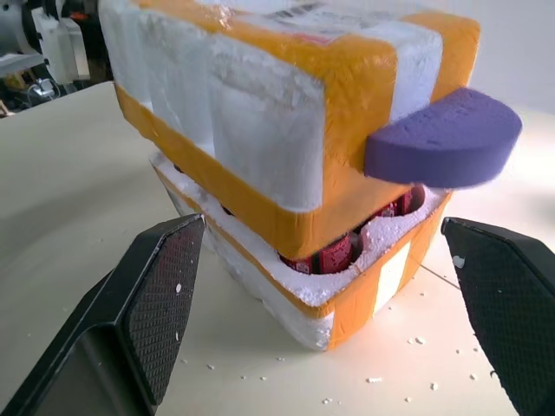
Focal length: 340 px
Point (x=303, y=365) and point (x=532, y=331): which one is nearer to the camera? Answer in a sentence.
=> Of point (x=303, y=365) and point (x=532, y=331), the camera is closer to point (x=532, y=331).
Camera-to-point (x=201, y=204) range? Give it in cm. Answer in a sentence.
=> Point (x=201, y=204) sits 27.1 centimeters from the camera.
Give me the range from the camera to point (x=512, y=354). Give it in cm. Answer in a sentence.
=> The picture puts point (x=512, y=354) at a depth of 7.0 centimeters.
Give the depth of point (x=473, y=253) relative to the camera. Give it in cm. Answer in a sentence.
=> From the viewpoint of this photo, point (x=473, y=253) is 8.6 centimeters away.
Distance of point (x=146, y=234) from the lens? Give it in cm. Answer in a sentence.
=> The camera is separated from point (x=146, y=234) by 7.6 centimeters.
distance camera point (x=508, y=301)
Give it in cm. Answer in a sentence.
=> The depth of point (x=508, y=301) is 7.1 centimeters.
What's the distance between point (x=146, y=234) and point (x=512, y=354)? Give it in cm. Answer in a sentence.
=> The Euclidean distance from point (x=146, y=234) to point (x=512, y=354) measures 8.1 centimeters.
